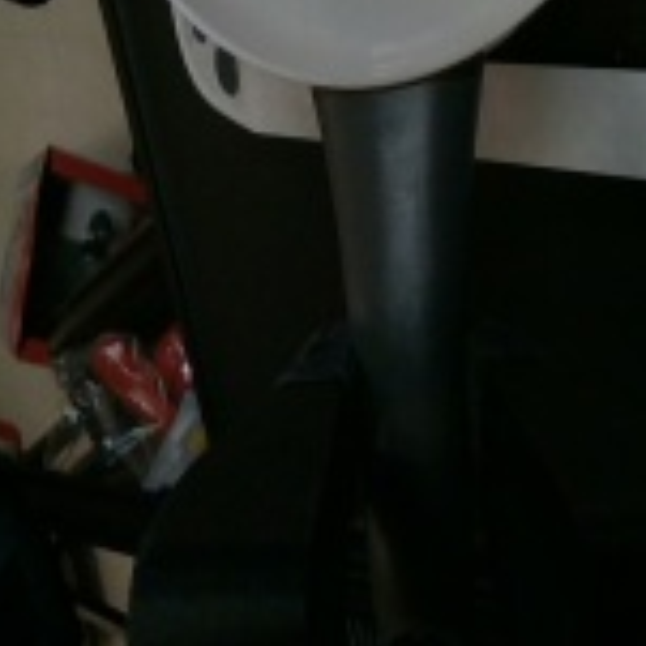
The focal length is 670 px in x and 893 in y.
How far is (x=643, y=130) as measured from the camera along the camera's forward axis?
16.0cm

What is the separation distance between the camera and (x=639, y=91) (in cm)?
15.8

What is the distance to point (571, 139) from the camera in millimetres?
171

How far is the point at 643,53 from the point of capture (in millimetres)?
156

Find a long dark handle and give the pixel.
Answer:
[404,280]
